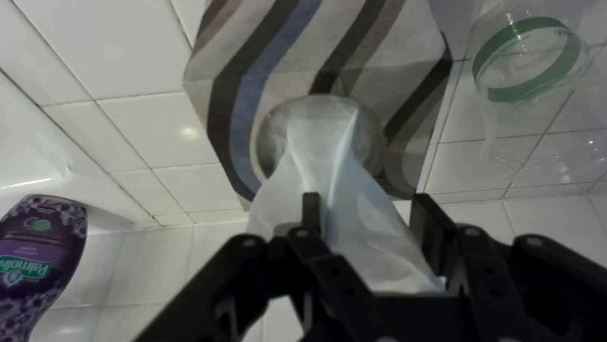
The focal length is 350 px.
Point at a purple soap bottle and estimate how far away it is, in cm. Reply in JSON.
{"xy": [38, 256], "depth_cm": 41.2}
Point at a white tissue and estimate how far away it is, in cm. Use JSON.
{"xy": [318, 156], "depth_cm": 16.2}
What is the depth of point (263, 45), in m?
0.159
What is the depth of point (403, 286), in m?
0.126
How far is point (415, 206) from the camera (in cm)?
16.5
